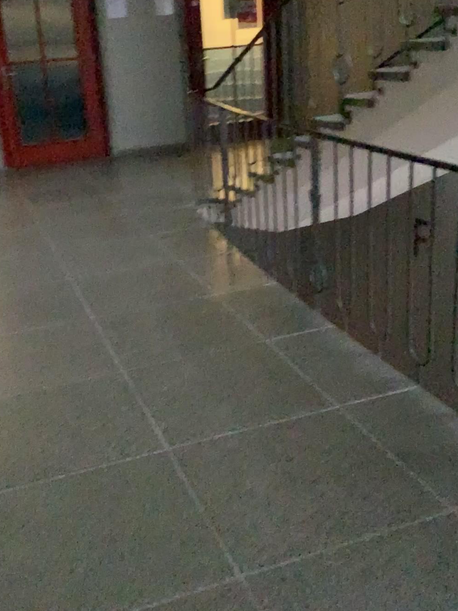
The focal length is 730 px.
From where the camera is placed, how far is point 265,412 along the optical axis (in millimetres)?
2861

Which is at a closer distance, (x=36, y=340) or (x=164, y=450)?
(x=164, y=450)

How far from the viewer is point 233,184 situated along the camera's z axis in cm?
436

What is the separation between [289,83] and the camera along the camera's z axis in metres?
4.73

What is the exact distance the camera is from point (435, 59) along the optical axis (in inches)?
141

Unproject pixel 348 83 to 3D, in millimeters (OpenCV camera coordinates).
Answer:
(702, -1301, 4239)

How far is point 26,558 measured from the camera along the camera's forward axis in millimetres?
2147

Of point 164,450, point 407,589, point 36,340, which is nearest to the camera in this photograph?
point 407,589

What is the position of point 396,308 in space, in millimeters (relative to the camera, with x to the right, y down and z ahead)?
(684, 11, 3026)

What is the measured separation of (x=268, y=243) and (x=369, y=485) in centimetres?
188

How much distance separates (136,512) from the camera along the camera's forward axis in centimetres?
232

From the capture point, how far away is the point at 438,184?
264 cm

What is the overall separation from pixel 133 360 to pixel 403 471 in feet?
4.41

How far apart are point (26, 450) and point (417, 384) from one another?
1506mm

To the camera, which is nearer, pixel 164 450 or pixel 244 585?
pixel 244 585

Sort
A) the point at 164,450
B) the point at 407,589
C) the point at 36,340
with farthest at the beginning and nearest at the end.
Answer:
1. the point at 36,340
2. the point at 164,450
3. the point at 407,589

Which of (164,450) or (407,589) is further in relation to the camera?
(164,450)

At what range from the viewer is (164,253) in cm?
473

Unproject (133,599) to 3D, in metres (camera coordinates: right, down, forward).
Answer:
(-0.25, 0.77, 1.99)

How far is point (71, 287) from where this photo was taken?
4.21m

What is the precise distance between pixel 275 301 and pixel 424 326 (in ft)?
3.71

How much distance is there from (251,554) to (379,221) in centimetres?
153

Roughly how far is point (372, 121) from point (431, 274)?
1.69 meters
